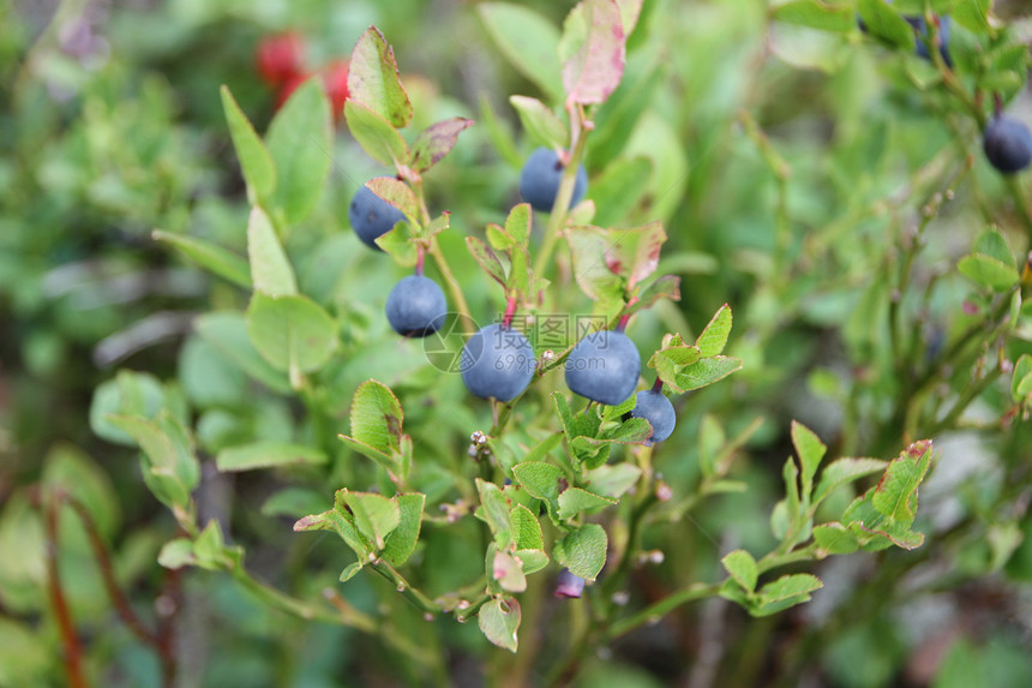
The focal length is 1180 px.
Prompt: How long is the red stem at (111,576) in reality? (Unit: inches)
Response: 1.0 in

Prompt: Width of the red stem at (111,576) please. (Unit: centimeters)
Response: 0.2 cm

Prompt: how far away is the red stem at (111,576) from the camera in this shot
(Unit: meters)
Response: 0.178 m

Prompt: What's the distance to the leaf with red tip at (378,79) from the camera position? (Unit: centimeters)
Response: 12.4 cm

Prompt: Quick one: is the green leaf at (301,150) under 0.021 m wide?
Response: yes

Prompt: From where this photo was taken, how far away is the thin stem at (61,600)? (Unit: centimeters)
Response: 17.9 cm

